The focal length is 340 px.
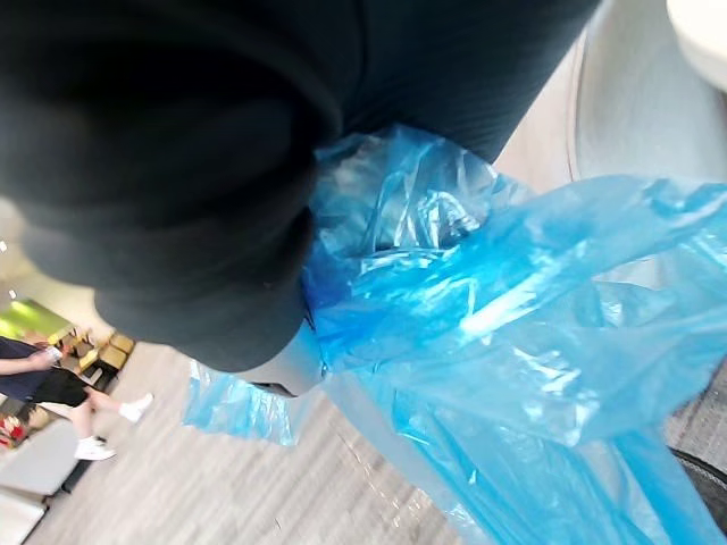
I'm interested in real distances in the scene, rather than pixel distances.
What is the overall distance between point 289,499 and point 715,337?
1110 mm

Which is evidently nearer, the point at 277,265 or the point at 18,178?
the point at 18,178

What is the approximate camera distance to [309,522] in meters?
0.90

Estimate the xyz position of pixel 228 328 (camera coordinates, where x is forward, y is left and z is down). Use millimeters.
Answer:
(75, 27, 9)

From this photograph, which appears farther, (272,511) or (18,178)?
(272,511)

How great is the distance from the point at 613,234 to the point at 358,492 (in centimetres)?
94.7

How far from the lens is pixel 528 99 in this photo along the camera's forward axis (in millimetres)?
89

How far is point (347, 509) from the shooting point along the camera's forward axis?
86.2cm

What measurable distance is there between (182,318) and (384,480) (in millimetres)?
920

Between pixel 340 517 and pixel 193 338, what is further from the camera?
pixel 340 517

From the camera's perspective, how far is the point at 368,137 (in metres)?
0.07

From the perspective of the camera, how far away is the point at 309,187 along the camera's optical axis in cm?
6.3

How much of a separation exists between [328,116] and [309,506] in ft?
3.56

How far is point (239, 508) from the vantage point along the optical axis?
111.0cm

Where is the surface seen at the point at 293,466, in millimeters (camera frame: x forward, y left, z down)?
(1067, 187, 559)

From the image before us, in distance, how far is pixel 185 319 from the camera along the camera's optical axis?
0.07 metres

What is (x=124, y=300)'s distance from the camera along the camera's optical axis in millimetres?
62

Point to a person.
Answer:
(47, 387)
